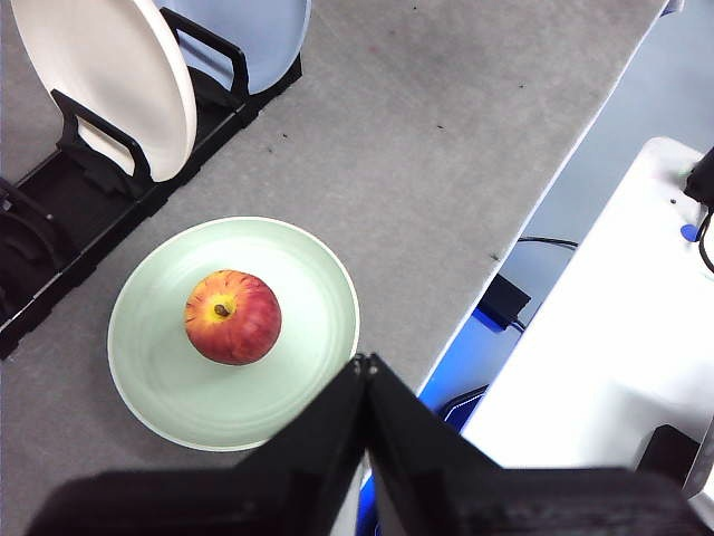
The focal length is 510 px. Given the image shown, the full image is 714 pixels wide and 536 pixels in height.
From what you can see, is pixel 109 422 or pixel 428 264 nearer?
pixel 109 422

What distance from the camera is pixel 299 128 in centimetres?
52.9

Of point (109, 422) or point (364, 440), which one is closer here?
point (364, 440)

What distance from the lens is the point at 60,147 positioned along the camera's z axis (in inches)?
19.19

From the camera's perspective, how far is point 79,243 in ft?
1.47

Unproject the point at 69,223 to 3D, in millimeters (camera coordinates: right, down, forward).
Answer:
(-271, -41, 468)

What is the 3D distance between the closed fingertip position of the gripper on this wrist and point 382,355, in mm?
309

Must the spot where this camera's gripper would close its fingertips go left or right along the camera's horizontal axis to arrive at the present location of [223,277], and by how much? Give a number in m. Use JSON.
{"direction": "left", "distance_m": 0.108}

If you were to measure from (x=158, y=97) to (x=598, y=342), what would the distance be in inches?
16.65

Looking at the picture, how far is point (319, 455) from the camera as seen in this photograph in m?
0.08

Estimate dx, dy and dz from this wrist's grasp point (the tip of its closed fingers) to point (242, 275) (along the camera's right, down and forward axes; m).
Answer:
(-0.095, -0.024, 0.263)

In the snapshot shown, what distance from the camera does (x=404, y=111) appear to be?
54.3 cm

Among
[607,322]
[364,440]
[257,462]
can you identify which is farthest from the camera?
[607,322]

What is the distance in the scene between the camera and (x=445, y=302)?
1.478 ft

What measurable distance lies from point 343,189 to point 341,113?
96 mm

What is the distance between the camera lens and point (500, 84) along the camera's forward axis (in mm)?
563

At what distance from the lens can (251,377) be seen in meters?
0.41

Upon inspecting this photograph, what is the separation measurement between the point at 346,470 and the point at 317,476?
26mm

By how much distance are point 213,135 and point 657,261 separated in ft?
1.43

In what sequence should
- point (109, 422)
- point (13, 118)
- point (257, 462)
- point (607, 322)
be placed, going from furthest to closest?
point (13, 118) > point (607, 322) > point (109, 422) > point (257, 462)

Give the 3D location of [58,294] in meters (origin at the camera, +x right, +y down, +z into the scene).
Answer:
(-0.265, 0.022, 0.440)

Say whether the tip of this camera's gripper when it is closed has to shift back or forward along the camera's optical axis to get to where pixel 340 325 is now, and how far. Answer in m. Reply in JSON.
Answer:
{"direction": "forward", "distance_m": 0.305}

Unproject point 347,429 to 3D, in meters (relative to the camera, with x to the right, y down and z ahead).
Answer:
(-0.003, 0.030, 0.095)

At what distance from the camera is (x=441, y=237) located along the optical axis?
0.48 m

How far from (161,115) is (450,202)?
0.27 m

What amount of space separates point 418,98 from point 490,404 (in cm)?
32.8

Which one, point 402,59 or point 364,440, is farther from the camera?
point 402,59
